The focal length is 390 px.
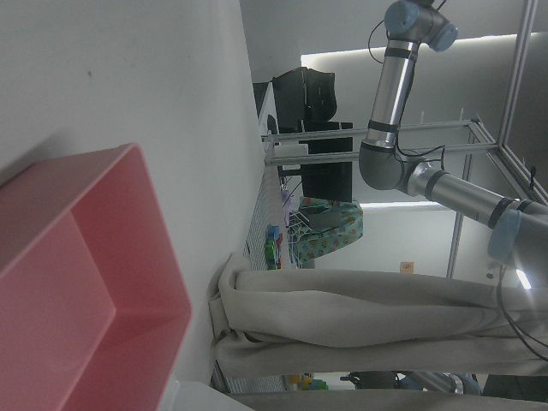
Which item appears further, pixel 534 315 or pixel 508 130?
pixel 508 130

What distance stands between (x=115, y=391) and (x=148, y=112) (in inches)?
15.91

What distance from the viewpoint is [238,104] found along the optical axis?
4.034ft

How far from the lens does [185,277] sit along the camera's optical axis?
74.8cm

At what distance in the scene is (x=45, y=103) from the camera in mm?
403

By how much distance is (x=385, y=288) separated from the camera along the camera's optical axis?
2.957ft

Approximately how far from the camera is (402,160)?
1.096m

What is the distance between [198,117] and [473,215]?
28.46 inches

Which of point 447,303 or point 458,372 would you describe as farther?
point 447,303

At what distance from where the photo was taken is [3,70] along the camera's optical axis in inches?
13.85

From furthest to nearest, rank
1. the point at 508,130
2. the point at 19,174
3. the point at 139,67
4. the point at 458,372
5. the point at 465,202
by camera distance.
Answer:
the point at 508,130 → the point at 465,202 → the point at 458,372 → the point at 139,67 → the point at 19,174

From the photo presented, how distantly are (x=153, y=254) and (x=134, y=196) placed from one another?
0.078 m

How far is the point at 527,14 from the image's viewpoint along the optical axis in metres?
1.184

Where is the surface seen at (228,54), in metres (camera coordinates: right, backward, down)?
(-0.138, -1.138, -0.430)

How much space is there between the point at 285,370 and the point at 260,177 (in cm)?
83.5

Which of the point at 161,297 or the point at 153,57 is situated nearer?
the point at 161,297

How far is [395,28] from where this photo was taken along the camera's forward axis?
971mm

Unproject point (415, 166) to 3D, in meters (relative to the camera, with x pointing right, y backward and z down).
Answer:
(0.393, -1.111, -0.104)

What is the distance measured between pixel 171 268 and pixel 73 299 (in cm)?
10.7

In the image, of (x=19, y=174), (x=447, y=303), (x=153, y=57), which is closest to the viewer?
(x=19, y=174)

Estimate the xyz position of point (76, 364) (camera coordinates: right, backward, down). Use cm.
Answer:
(-21.7, -42.9, 17.5)

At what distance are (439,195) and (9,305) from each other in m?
0.999

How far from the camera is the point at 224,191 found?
1.037 m
